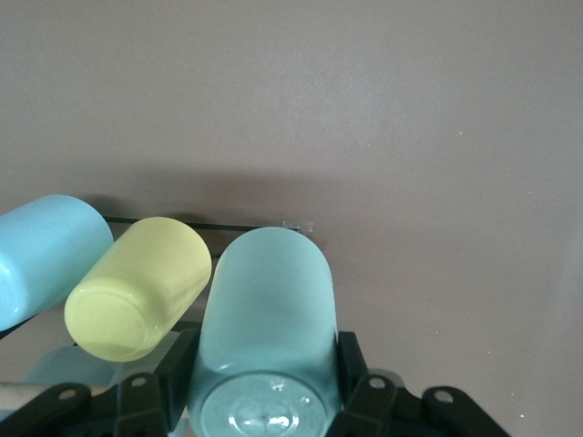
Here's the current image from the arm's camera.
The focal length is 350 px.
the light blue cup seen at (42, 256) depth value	8.5 in
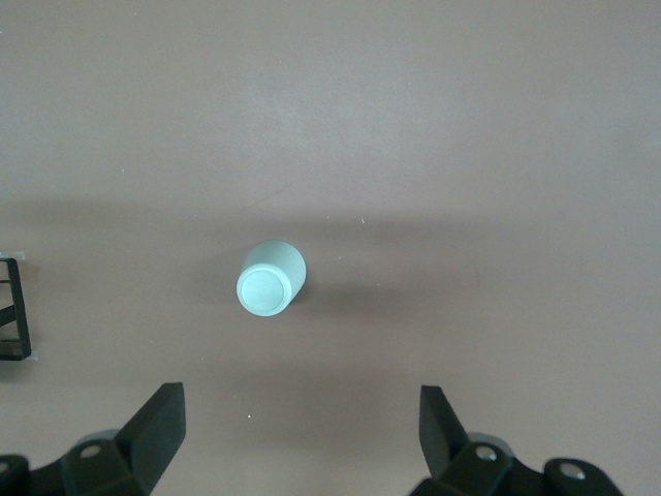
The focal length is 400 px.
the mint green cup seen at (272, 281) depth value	15.7 in
